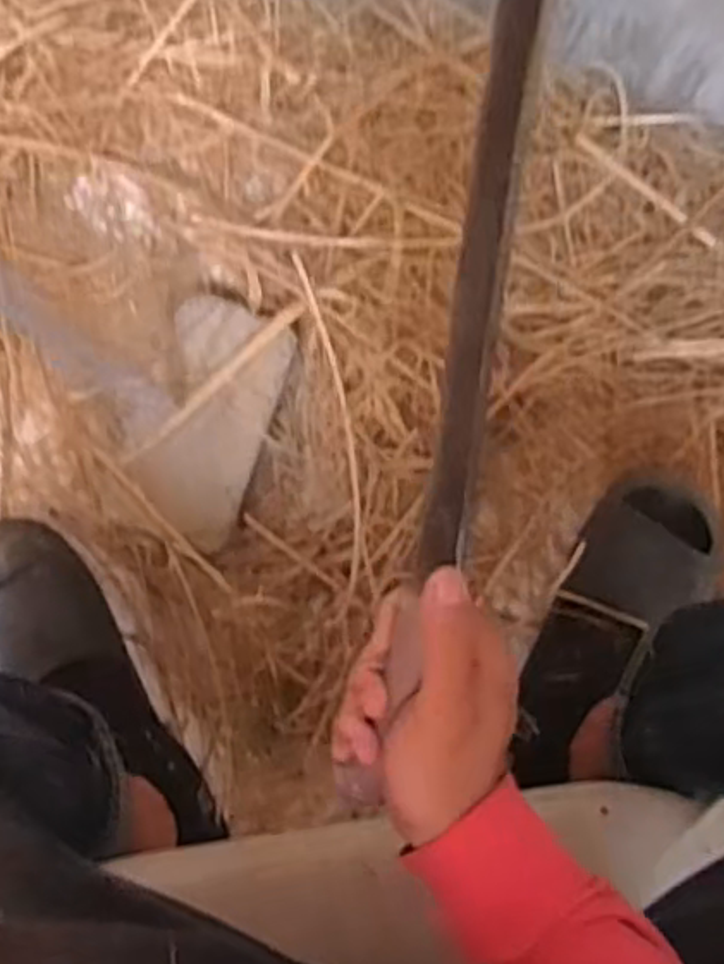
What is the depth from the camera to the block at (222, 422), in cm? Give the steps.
Edges: (246, 304), (166, 521)
True span across the view ≈ 19.6 cm
Span in pixels = √((246 - 166)² + (521 - 304)²) = 231 px
Focal length ≈ 1010 px
Distance = focal length × true span / span in pixels = 1010 × 19.6 / 231 = 85.7 cm
